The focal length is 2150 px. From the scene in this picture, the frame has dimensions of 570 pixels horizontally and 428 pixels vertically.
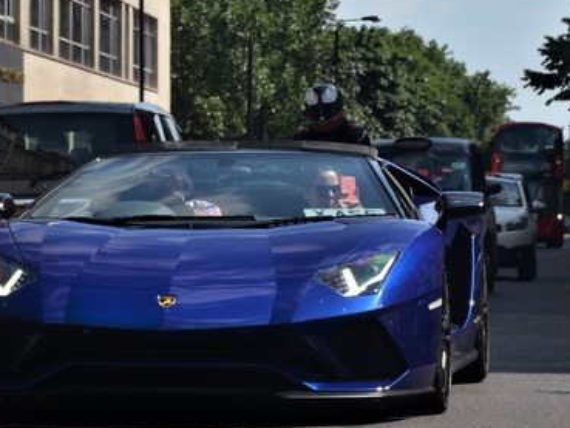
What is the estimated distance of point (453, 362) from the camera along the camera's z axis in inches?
420

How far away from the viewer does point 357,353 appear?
8.94 m

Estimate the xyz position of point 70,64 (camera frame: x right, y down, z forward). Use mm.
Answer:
(-6296, -4395, 62737)

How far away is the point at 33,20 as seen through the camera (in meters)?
59.0

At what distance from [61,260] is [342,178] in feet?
6.03

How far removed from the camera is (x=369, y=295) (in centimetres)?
896

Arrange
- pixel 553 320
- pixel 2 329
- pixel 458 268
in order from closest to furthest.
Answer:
pixel 2 329 < pixel 458 268 < pixel 553 320

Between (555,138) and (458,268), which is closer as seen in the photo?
(458,268)

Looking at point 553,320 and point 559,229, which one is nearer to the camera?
point 553,320

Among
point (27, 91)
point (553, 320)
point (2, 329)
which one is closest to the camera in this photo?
point (2, 329)

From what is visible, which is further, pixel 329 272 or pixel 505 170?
pixel 505 170

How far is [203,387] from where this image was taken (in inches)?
346

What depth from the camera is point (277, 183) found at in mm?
10146

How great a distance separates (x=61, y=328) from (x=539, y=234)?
63.6 meters

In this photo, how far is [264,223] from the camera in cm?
964

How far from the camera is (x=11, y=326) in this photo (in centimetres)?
888

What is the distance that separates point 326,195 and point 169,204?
2.47 ft

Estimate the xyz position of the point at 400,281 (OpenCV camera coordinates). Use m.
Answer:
(0.49, 0.29, 9.13)

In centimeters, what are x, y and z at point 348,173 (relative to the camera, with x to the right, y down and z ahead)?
(31, -19, 1042)

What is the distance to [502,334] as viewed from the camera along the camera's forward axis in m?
17.7

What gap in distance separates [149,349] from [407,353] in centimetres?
115

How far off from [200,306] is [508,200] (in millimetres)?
27808

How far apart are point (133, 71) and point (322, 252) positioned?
63.7m
